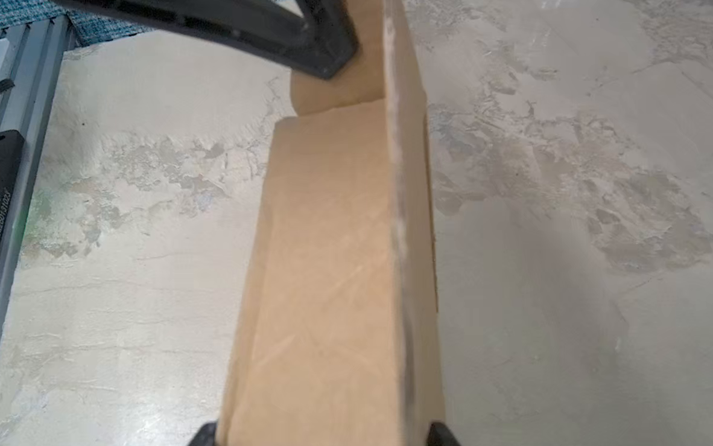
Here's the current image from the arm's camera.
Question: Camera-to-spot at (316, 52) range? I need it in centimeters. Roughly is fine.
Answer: 12 centimeters

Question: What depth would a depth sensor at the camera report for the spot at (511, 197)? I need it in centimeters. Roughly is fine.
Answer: 31 centimeters

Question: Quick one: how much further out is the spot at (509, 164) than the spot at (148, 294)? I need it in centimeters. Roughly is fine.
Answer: 6 centimeters

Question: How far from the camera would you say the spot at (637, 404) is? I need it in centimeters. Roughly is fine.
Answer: 23 centimeters

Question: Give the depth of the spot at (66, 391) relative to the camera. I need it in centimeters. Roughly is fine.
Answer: 24 centimeters

